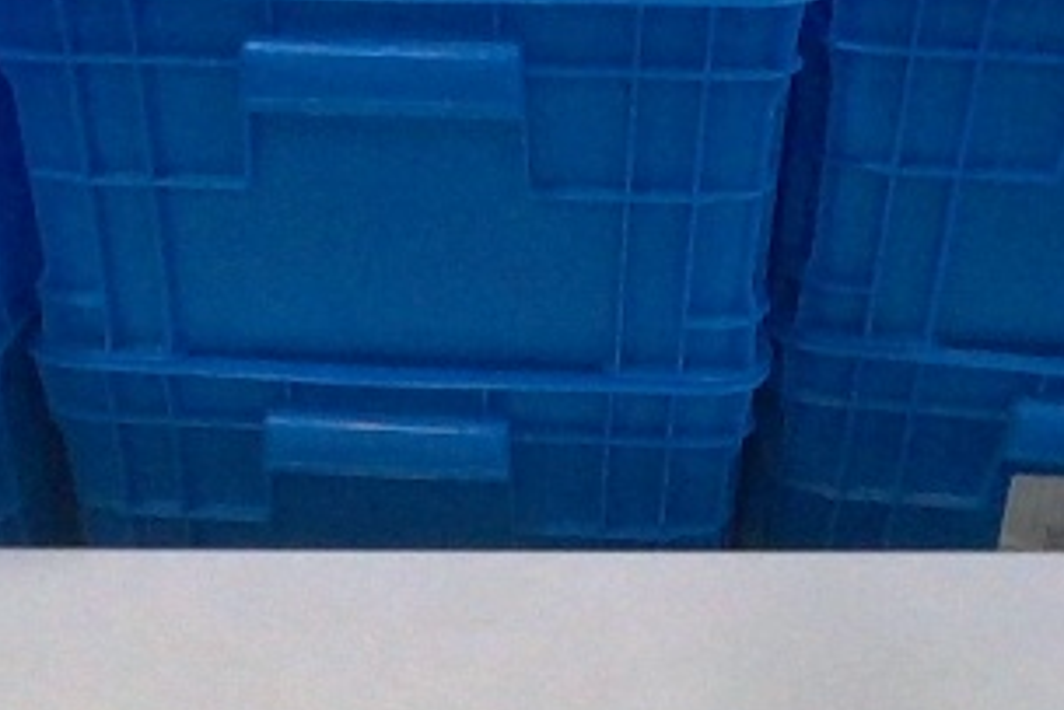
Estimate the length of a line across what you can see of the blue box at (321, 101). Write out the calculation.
True span ≈ 29.2 cm
Endpoints: (17, 98), (780, 106)
Span in the image = √((780 - 17)² + (106 - 98)²) = 763 px
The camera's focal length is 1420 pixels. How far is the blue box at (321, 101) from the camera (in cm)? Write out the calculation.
Depth = focal length × true span / span in the image = 1420 × 29.2 / 763 = 54.3 cm
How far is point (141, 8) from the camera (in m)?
0.520
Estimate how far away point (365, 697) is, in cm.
49.8
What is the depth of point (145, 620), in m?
0.533
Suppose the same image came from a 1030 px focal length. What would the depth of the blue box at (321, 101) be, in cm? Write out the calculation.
Depth = focal length × true span / span in the image = 1030 × 29.2 / 763 = 39.4 cm
